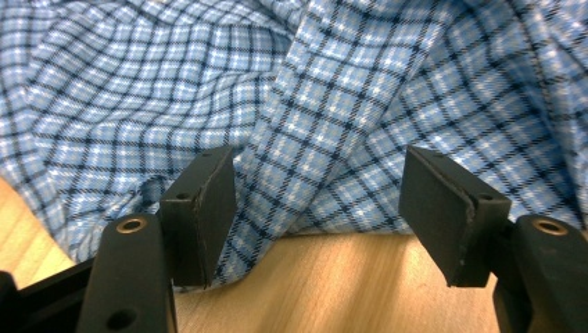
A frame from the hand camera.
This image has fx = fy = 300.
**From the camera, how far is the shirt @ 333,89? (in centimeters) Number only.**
11.6

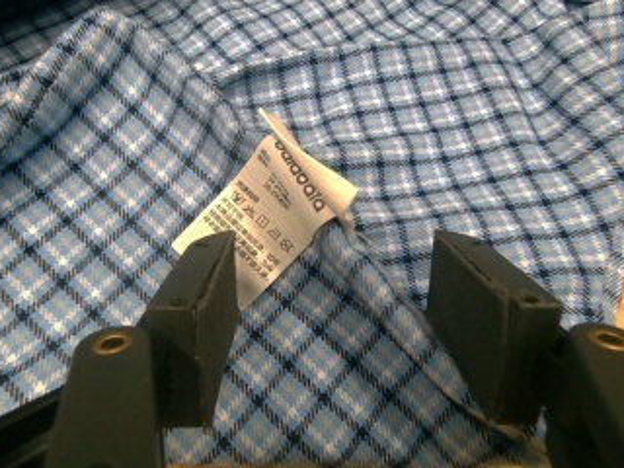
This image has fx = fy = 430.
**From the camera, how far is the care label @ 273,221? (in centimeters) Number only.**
10.5

